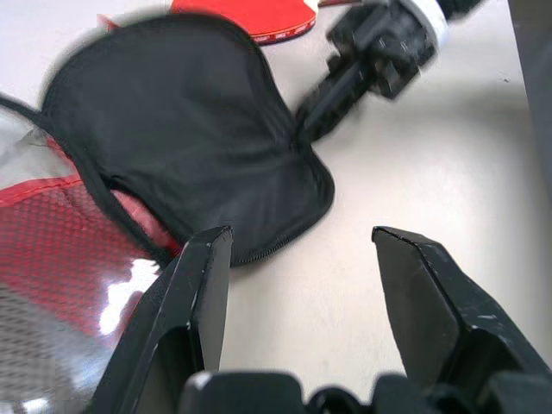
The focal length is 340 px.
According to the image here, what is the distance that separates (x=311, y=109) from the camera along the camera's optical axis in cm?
24.7

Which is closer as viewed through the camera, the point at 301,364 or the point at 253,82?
the point at 301,364

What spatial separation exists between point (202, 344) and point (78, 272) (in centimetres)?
15.8

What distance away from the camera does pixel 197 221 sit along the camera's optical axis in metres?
0.218

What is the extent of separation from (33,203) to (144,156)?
75 mm

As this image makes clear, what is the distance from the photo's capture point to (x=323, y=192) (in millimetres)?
239

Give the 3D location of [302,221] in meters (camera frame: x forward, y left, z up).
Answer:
(0.225, -0.017, -0.008)

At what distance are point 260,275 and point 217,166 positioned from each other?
0.086m

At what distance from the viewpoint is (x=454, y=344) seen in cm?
6.2

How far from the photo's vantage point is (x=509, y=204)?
0.237 m

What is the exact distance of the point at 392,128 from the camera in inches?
11.07

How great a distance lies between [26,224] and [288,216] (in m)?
0.156

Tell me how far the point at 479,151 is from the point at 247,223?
194mm

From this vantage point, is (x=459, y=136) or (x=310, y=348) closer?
(x=310, y=348)

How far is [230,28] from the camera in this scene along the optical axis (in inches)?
12.50

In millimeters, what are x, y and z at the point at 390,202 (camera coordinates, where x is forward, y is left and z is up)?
(238, -80, 4)

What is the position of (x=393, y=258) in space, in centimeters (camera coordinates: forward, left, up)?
(9.3, -3.2, -1.4)

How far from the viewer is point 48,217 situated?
7.88 inches

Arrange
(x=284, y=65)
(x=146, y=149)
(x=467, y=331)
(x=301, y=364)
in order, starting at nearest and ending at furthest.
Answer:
(x=467, y=331), (x=301, y=364), (x=146, y=149), (x=284, y=65)

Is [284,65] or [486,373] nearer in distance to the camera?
[486,373]

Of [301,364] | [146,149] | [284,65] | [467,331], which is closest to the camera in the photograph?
[467,331]

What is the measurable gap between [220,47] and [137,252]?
0.208m

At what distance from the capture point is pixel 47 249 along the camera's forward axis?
191mm
